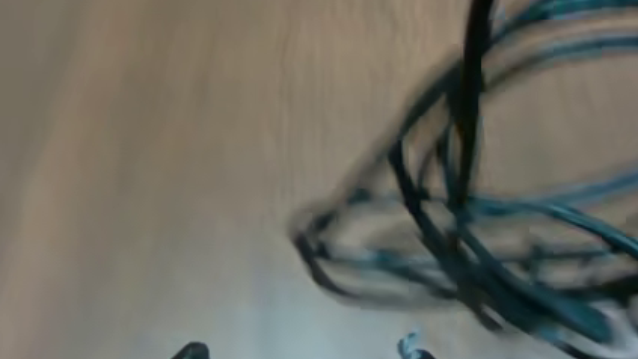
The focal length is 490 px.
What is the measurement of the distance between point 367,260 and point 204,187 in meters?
0.169

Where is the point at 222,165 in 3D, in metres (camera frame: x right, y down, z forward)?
(-0.093, -0.013, 0.472)

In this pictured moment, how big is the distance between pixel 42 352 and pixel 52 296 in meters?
0.049

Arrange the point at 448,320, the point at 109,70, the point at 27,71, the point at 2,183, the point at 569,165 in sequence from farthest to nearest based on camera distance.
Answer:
the point at 109,70 → the point at 27,71 → the point at 2,183 → the point at 569,165 → the point at 448,320

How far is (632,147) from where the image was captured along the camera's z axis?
0.432 meters

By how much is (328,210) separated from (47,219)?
0.894 feet

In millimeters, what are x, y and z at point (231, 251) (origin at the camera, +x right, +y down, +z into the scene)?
(-77, 63, 430)

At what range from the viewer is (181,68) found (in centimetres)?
53.5

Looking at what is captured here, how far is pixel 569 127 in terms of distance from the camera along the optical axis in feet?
1.470

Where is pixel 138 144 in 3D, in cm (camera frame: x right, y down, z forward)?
(-18.4, -3.6, 49.6)

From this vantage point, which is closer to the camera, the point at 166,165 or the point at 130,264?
the point at 130,264

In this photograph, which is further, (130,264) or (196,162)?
(196,162)

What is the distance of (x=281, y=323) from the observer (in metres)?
0.395

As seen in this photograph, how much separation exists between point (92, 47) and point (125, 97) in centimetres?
9.4

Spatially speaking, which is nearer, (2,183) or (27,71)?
(2,183)

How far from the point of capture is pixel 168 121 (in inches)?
19.87

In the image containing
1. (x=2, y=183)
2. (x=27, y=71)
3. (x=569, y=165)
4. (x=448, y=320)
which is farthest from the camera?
(x=27, y=71)

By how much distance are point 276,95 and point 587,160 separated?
0.296 meters

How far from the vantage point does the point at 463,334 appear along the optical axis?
0.375 m

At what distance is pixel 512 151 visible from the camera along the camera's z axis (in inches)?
17.45

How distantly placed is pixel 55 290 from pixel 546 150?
0.458 meters

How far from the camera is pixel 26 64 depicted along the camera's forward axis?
51.0 centimetres

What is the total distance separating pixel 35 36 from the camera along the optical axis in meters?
0.524
